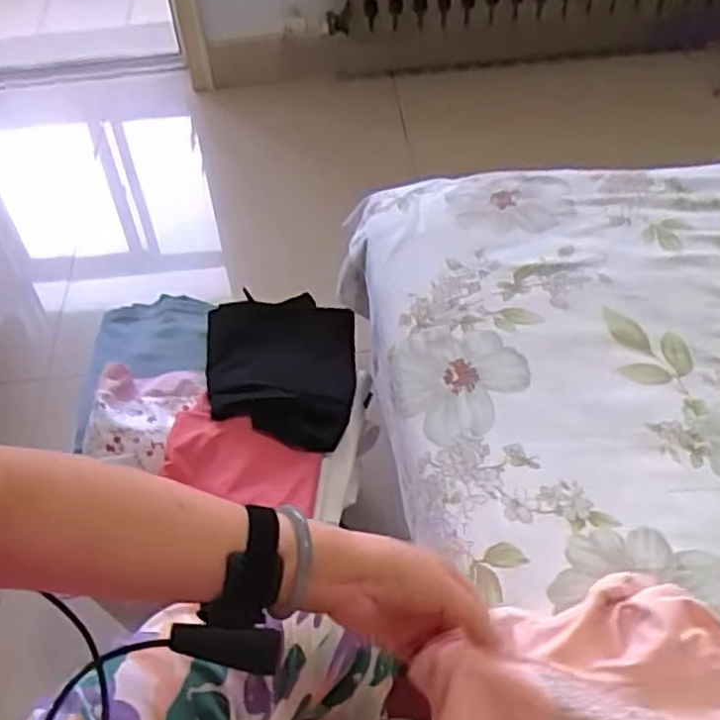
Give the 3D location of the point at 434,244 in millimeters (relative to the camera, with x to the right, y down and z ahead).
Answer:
(82, -128, 848)

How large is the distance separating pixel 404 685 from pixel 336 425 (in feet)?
1.132

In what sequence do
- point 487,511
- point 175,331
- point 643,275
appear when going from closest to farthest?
1. point 487,511
2. point 643,275
3. point 175,331

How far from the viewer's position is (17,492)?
38.2 centimetres

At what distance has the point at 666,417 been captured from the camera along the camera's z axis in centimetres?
70.0

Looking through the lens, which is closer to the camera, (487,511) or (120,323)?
(487,511)

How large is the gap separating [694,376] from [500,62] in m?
1.430

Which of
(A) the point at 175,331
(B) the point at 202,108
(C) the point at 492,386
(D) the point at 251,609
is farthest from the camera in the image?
(B) the point at 202,108

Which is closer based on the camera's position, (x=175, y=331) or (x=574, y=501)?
(x=574, y=501)

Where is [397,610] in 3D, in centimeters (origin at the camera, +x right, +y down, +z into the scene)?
(2.4, 16.3, 46.4)

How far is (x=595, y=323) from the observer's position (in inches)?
30.53

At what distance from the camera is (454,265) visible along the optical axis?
2.686 ft

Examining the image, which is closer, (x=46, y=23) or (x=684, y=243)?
(x=684, y=243)

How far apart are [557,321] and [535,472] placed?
7.52 inches

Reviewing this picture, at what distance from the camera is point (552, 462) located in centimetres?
65.8

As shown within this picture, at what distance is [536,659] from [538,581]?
0.285 ft

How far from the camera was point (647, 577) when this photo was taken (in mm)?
579

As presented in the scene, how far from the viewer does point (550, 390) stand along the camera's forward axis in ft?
2.336

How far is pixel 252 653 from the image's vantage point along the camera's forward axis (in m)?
0.441

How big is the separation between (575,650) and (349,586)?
188 millimetres

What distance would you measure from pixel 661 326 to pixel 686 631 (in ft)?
1.126

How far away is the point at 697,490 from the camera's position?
654mm

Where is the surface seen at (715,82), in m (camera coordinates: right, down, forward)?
(0.864, -0.670, 1.918)
